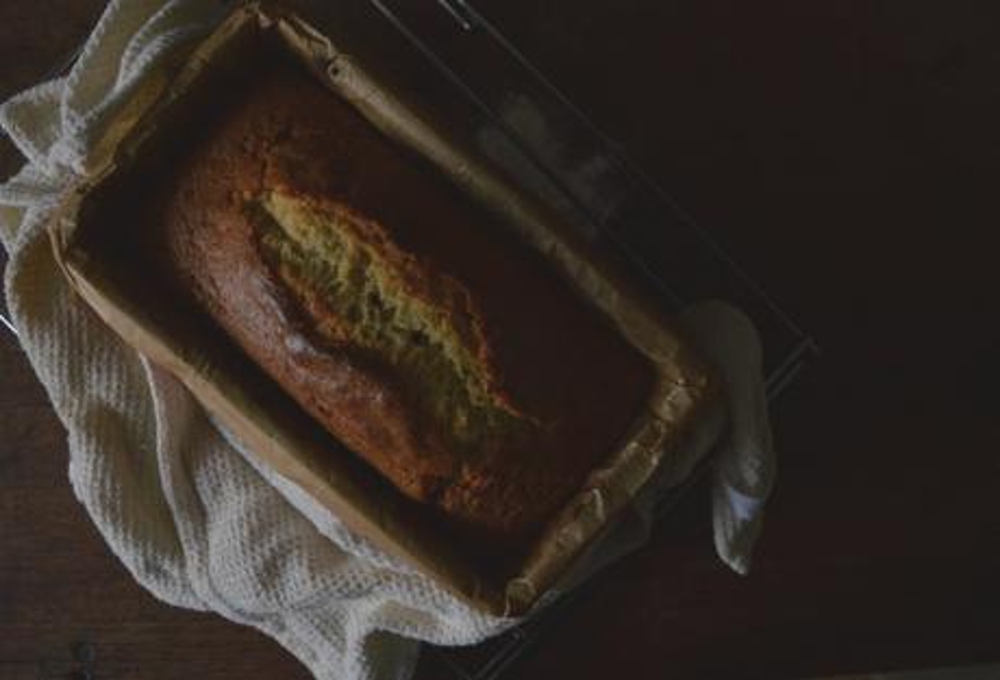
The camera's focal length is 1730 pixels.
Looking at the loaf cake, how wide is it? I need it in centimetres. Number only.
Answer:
10.7
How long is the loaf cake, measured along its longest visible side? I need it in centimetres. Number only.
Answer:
20.5
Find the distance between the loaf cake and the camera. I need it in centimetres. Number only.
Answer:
68.0
